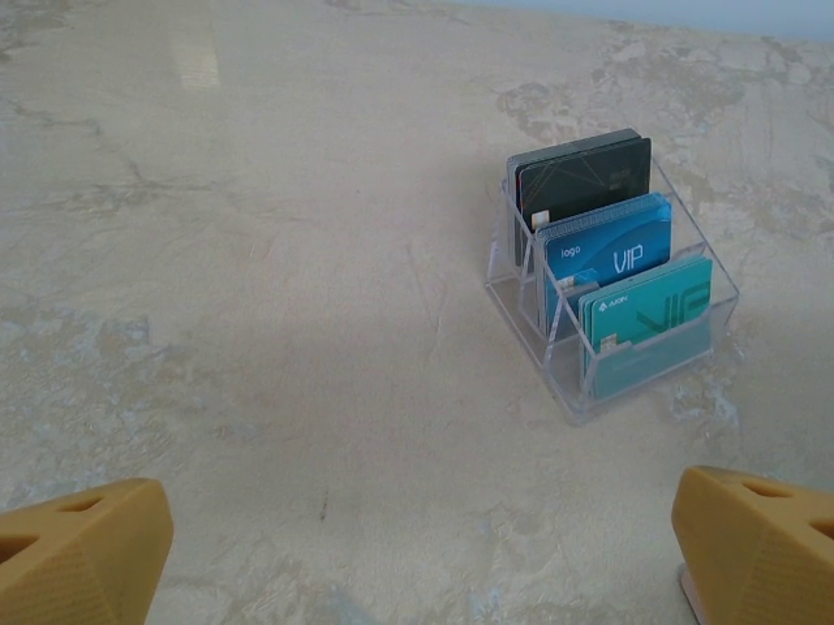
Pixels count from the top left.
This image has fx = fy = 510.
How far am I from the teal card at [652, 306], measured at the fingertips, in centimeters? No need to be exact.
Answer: 21 cm
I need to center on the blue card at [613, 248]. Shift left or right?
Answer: right
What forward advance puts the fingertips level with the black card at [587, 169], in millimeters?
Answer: 204 mm
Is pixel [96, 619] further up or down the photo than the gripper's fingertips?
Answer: down
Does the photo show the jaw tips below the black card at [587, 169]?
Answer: yes
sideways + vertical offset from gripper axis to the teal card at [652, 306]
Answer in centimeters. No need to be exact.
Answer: right: 12 cm, then down: 4 cm
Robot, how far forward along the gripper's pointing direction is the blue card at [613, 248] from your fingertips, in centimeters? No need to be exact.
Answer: 18 cm
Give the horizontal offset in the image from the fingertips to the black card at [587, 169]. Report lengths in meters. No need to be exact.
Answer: right: 0.09 m
